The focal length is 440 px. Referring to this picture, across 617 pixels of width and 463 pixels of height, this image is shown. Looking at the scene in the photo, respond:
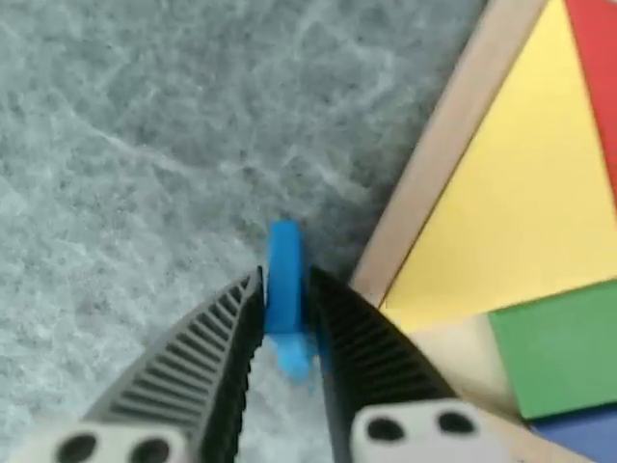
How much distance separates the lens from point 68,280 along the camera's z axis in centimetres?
13.7

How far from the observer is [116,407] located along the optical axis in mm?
79

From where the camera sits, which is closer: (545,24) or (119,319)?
(545,24)

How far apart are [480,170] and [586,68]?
0.098 feet

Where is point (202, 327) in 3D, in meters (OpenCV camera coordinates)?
(-0.022, 0.023, 0.100)

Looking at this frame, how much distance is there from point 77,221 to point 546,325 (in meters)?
0.131

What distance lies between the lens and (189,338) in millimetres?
96

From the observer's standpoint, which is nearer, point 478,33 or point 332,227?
point 478,33

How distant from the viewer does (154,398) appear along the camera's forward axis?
3.21 inches

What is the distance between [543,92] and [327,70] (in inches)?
1.93

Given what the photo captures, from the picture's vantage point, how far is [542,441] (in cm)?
12.1

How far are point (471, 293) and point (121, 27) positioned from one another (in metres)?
0.112

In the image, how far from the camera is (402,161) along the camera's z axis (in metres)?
0.113

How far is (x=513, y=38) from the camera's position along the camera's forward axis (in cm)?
9.6

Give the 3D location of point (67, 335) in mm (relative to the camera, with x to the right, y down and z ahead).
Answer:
(-76, 36, 145)

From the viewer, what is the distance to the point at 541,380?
116 mm

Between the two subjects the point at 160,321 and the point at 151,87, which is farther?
the point at 160,321

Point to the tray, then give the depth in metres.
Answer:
(448, 126), 0.102 metres
